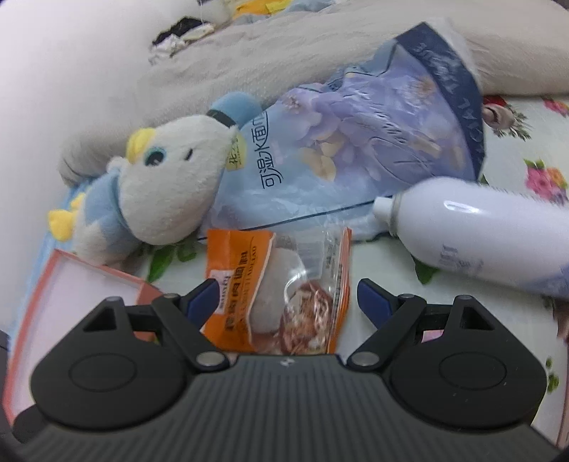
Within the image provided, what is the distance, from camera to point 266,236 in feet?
0.623

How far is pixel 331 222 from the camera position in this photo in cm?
19.3

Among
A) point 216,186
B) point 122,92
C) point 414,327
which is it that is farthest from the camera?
point 122,92

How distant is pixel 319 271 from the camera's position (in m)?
0.168

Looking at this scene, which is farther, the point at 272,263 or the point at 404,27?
the point at 404,27

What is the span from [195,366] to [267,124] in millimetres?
185

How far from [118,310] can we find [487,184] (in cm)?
26.1

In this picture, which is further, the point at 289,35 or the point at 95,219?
the point at 289,35

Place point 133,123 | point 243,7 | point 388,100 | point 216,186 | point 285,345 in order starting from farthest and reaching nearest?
point 243,7 → point 133,123 → point 216,186 → point 388,100 → point 285,345

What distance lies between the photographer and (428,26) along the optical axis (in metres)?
0.137

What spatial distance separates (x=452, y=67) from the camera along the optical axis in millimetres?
130

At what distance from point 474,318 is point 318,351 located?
0.314ft

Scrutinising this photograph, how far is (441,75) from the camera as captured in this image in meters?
0.137

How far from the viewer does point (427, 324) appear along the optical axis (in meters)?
0.079

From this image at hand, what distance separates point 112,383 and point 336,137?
0.634 feet

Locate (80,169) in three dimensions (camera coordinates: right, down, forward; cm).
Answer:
(-48.7, -11.6, 46.5)

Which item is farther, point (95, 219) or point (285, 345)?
point (95, 219)

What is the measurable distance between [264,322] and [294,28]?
45.7 cm

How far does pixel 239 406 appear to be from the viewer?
1.62 inches

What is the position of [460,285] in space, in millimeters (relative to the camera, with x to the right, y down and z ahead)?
(118, 45, 149)

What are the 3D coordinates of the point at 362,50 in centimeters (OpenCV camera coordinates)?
(7.9, -17.9, 23.2)

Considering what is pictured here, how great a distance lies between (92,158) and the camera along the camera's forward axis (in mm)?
419

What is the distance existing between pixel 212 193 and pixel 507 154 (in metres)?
0.282
